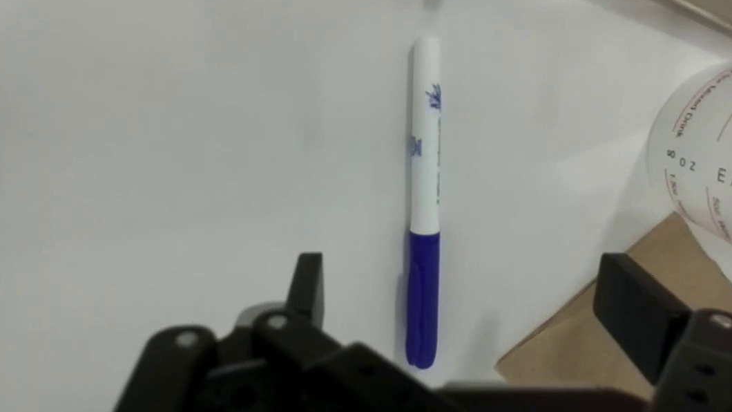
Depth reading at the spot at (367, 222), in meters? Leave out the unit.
0.205
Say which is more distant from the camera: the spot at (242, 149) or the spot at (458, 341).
spot at (458, 341)
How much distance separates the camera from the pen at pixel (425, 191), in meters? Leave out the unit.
0.201
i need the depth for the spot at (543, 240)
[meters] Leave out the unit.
0.218
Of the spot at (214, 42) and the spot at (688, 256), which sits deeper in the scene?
spot at (688, 256)
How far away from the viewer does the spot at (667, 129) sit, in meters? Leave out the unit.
0.199
